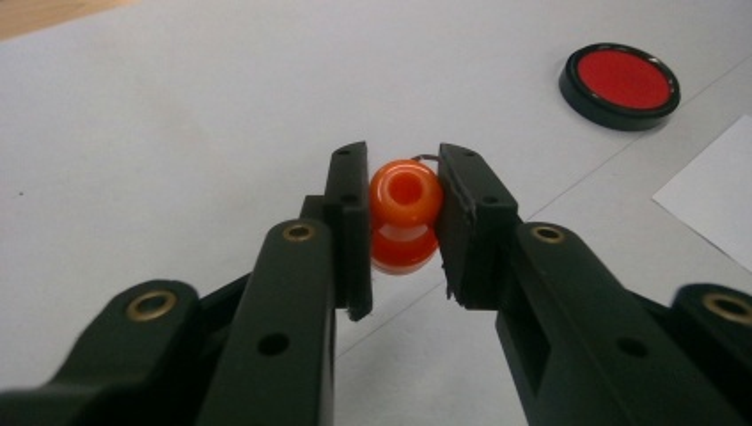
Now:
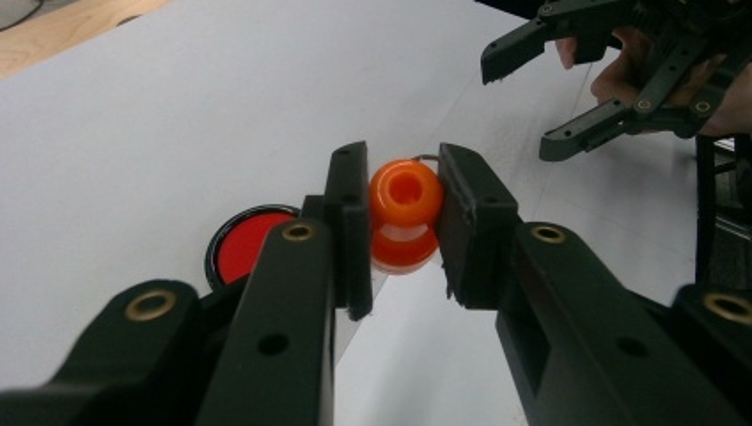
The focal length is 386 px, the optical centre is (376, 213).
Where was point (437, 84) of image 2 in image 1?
out of view
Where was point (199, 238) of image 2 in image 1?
[548, 60]
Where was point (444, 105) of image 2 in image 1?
out of view
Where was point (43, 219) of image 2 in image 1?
[429, 17]
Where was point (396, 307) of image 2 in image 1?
[734, 155]
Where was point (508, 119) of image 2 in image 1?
out of view
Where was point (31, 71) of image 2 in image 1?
out of view
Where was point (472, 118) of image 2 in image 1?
out of view
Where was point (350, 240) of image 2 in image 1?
on the gripper
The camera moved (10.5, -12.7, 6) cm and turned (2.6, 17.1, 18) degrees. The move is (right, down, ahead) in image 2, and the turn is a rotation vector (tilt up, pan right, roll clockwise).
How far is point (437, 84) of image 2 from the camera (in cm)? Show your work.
Same point in image 1: out of view, so can't triangulate
Estimated depth: about 34.3 cm
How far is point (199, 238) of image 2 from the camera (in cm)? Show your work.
Same point in image 1: (548, 60)
Lens distortion: small
Without the rotation = (548, 60) rotated by (-2.6, -17.1, -18) degrees = (376, 64)
Shift in x = 376 - 199 = 177 px
Pixels from centre = 376 - 376 = 0 px
Depth = (focal length * move right - pixels from centre * move ahead) / shift = (386 * 10.5 - 0 * 6) / 177 = (4053 - 0) / 177 = 4053 / 177 = 22.9 cm
